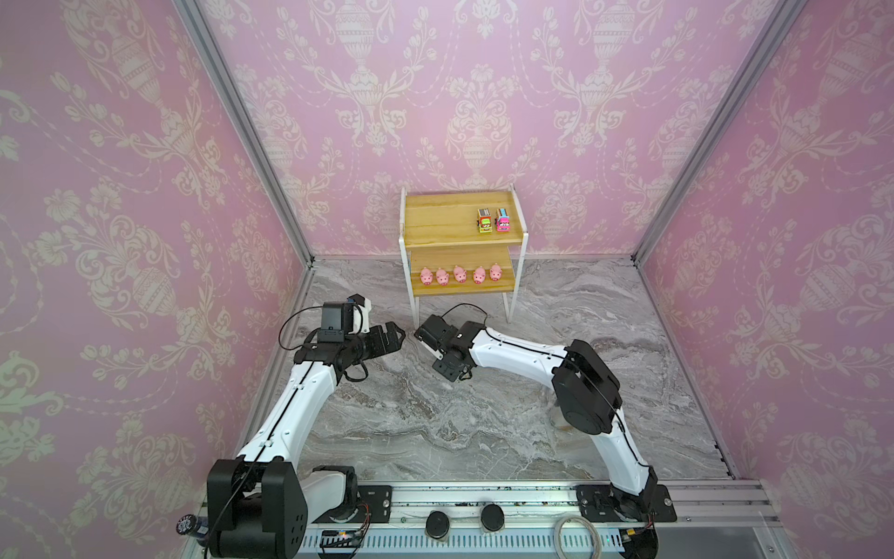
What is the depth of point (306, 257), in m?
1.245
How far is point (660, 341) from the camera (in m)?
1.025
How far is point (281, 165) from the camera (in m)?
0.999
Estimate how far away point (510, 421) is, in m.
0.875
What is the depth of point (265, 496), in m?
0.399
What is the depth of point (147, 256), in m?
0.633
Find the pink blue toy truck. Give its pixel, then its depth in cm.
(502, 222), 81.1 cm
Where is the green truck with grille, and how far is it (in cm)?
(484, 221), 81.0 cm
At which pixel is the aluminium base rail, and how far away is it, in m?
(340, 504), 0.640 m
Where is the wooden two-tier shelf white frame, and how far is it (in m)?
(459, 241), 0.812 m
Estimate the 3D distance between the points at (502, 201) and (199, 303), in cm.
74.9
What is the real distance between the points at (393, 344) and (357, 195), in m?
0.550
